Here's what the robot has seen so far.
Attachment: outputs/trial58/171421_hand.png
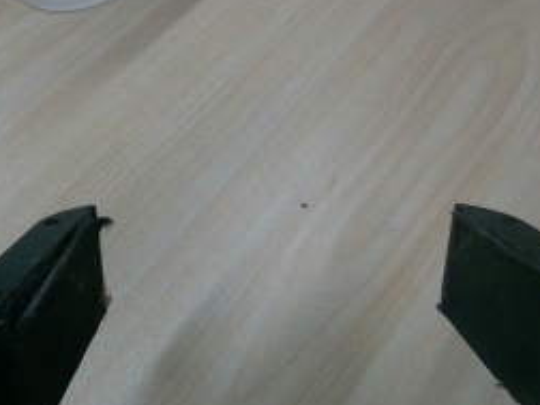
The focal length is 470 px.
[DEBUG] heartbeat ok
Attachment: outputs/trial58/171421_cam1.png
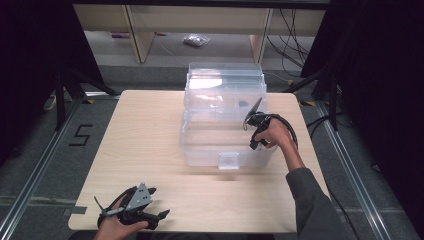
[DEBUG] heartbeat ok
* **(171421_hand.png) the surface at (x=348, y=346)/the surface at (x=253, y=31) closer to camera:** The surface at (x=348, y=346).
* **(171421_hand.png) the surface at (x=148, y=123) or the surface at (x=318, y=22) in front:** The surface at (x=148, y=123).
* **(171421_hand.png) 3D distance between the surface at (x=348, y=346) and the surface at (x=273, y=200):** 5 cm.
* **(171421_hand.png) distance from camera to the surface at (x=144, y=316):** 13 cm.
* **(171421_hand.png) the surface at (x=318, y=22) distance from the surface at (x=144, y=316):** 13 cm.
